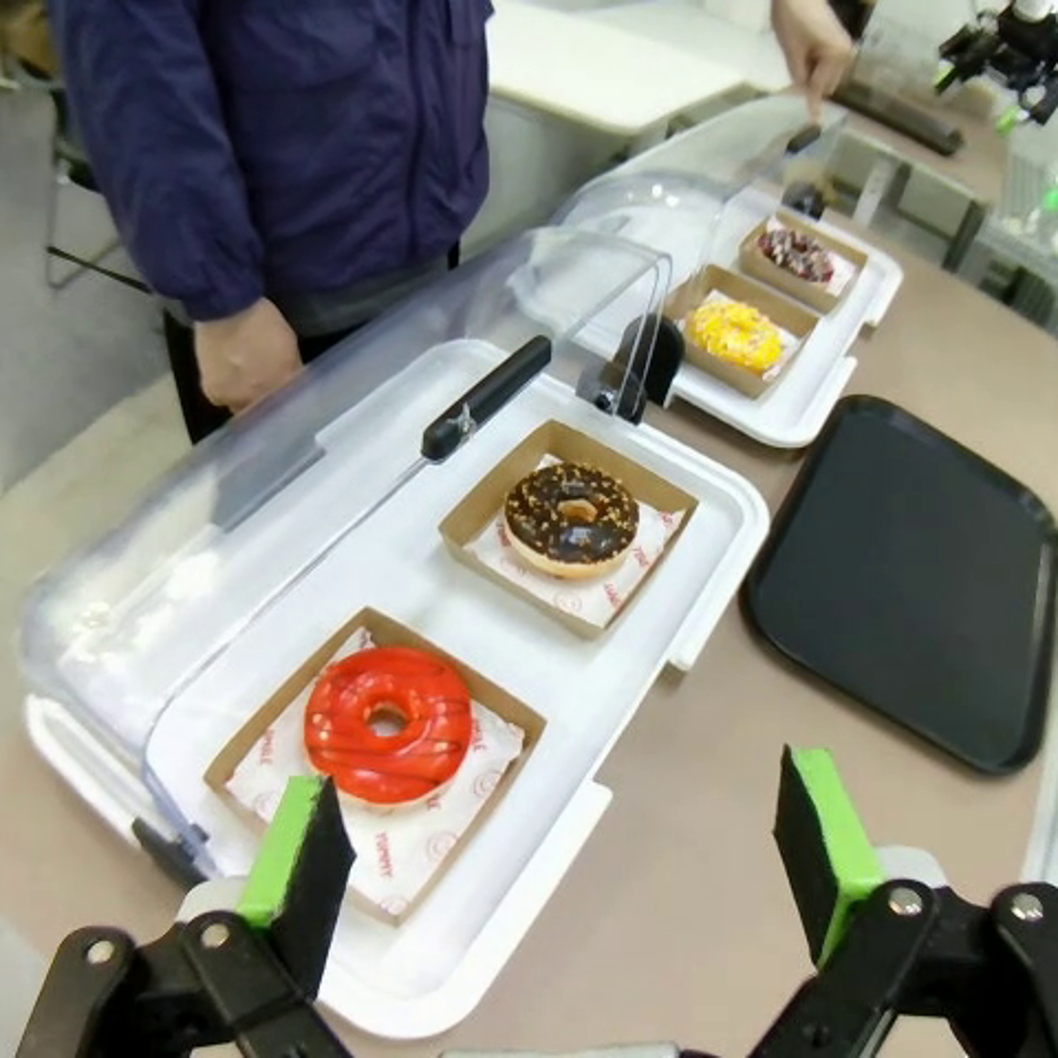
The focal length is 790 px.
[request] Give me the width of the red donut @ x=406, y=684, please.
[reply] roughly 91 mm
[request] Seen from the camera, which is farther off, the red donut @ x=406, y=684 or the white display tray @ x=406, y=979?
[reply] the red donut
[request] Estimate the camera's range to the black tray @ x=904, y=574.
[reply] roughly 587 mm
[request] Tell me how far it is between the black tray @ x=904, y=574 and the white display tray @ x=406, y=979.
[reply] roughly 470 mm
